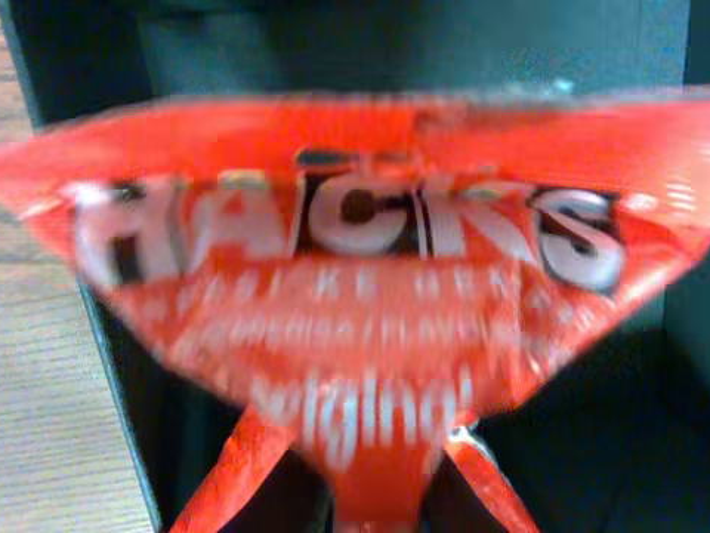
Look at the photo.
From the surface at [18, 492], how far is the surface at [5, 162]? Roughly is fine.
Roughly 140 mm.
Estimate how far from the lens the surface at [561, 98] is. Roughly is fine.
Roughly 175 mm.
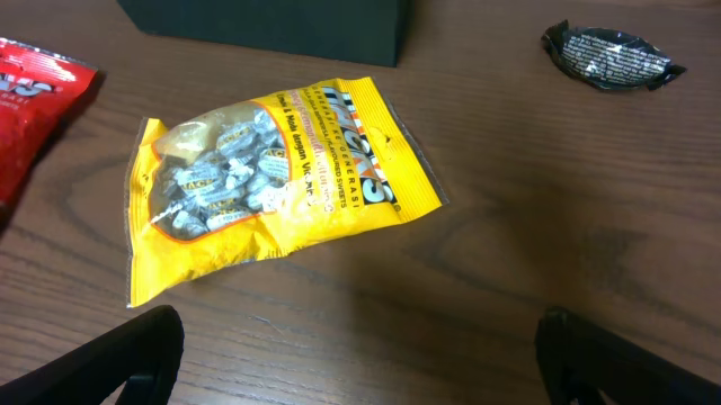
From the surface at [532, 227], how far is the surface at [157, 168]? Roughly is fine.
Roughly 211 mm.
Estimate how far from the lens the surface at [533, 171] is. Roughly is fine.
Roughly 220 mm.
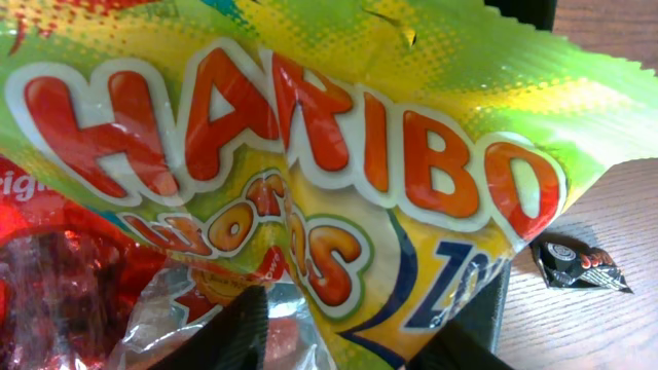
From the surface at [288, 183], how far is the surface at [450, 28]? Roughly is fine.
Roughly 44 mm.
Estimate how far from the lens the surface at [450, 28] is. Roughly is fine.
Roughly 64 mm.
